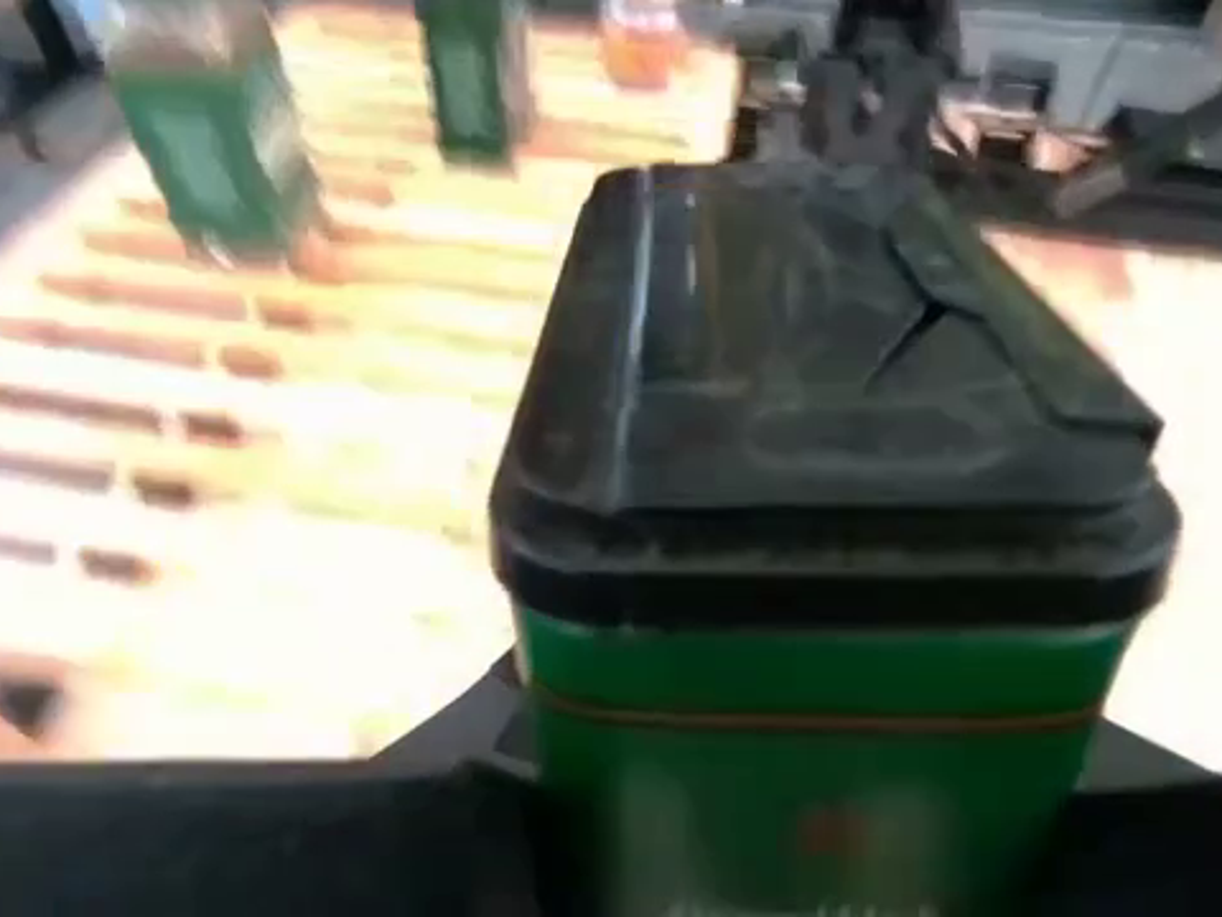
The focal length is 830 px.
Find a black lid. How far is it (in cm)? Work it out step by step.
Location: (828, 441)
Opposite edges: (525, 394), (1131, 394)
Size in the image = 1131 - 525 = 606 px
True size: about 3.9 cm
Distance from the camera = focal length * true size / size in the image = 830 * 3.9 / 606 = 5.3 cm
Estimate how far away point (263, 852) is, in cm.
3.6
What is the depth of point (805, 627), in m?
0.046
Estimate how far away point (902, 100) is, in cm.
42.7
